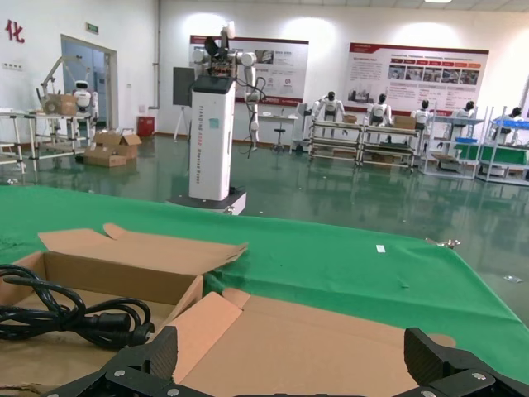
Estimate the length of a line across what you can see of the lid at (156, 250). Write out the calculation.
Real size ≈ 33.5 cm
Edges: (40, 233), (230, 261)
Apparent size = sqrt((230 - 40)^2 + (261 - 233)^2) = 192 px
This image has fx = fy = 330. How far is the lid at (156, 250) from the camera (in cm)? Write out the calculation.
Depth = focal length * real size / apparent size = 330 * 33.5 / 192 = 57.6 cm
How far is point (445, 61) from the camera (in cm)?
597.7
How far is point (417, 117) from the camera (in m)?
5.651
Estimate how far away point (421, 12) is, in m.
5.881
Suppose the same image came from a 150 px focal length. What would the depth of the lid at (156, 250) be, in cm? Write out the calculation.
Depth = focal length * real size / apparent size = 150 * 33.5 / 192 = 26.2 cm
